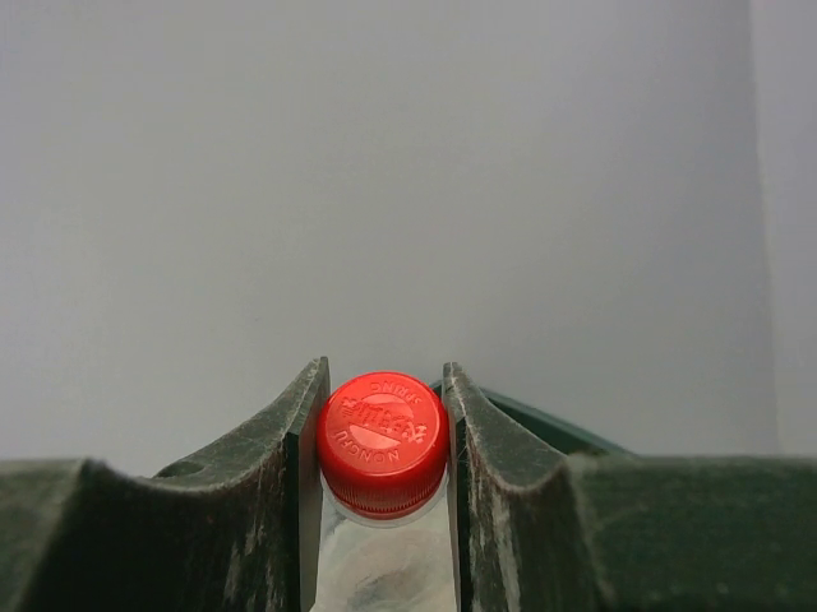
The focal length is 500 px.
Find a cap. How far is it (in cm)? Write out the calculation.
Pixel: (384, 423)
Endpoints: (382, 372), (382, 518)
Size in the image = 518 - 372 = 146 px
Actual size ≈ 3.2 cm
Depth = focal length × actual size / size in the image = 500 × 3.2 / 146 = 11.0 cm
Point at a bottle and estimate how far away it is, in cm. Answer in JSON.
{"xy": [373, 490], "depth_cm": 10.3}
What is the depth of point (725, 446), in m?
0.717
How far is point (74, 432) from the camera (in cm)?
68.3
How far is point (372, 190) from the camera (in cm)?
59.8
